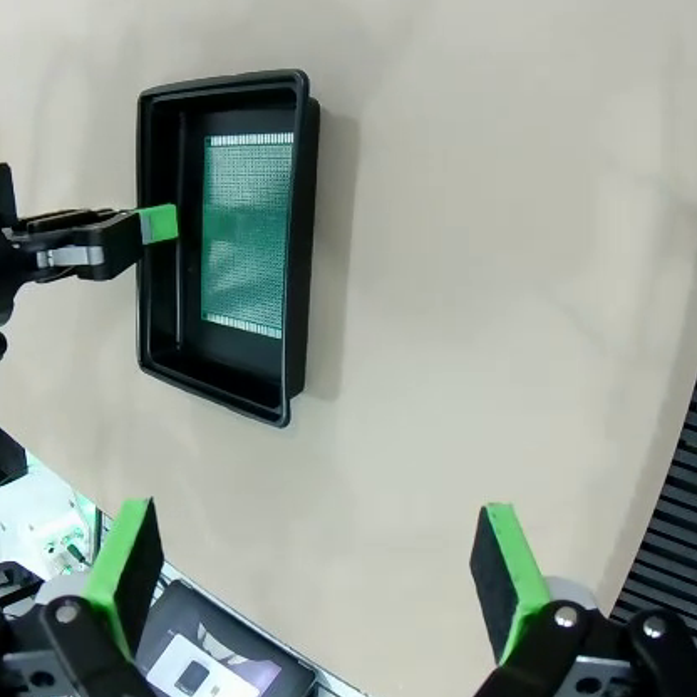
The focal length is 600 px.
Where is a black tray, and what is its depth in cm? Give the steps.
Pixel: (228, 144)
Endpoints: (228, 77), (228, 407)
Apparent size = 407 - 77 = 330 px
True size ≈ 19.3 cm
Distance = focal length * true size / apparent size = 600 * 19.3 / 330 = 35.1 cm
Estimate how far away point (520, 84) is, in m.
0.240
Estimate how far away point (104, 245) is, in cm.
29.2
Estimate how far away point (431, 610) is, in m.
0.323
